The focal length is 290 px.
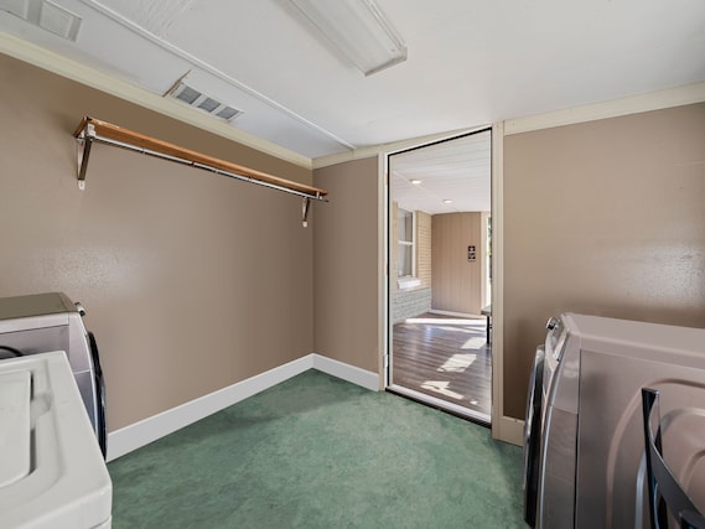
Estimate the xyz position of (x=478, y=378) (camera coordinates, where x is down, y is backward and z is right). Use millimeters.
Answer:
(1190, -3144, 1299)

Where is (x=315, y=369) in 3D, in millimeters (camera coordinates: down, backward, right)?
(1141, -3158, -418)

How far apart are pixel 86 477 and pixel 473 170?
402cm

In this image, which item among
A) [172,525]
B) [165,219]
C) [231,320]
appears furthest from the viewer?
[231,320]

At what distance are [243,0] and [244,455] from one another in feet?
7.84

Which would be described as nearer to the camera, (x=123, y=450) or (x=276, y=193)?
(x=123, y=450)

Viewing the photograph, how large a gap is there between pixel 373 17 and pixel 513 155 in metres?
1.40

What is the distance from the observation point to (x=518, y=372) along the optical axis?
215cm

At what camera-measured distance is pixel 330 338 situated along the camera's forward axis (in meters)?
3.10

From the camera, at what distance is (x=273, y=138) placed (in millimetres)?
2552

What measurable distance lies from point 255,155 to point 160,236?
1081mm

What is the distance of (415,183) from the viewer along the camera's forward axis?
433 centimetres

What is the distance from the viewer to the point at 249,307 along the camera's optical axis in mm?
2568

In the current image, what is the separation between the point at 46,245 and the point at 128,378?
0.92 m

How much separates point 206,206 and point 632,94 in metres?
2.86

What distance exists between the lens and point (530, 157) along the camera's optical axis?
209 cm

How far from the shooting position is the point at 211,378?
7.44 ft

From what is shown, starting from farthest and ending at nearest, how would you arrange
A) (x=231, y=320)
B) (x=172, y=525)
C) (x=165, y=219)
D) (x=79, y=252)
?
(x=231, y=320), (x=165, y=219), (x=79, y=252), (x=172, y=525)

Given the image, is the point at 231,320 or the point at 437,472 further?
the point at 231,320

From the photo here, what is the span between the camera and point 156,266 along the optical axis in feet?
6.40

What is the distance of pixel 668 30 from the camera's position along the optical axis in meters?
1.36

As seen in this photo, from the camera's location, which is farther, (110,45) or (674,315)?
(674,315)

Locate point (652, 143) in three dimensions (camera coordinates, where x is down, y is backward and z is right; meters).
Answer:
(-0.70, -1.81, 1.73)
